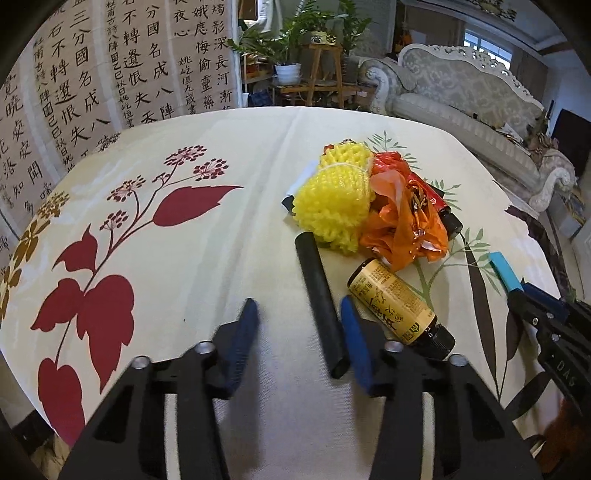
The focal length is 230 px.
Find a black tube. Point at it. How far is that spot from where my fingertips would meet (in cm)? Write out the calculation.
Where the fingertips would meet: at (298, 307), depth ≈ 13.1 cm
Black tube: at (329, 327), depth ≈ 11.3 cm
Ahead = object depth − fingertip depth = 11.3 − 13.1 = -1.8 cm
Right of the fingertips ≈ 1.6 cm
Down from the fingertips ≈ 0.6 cm
Total distance = √(ahead² + right² + down²) = √((-1.8)² + 1.6² + 0.6²) = 2.5 cm
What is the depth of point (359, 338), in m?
0.086
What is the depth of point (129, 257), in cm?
14.5
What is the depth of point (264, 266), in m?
0.145
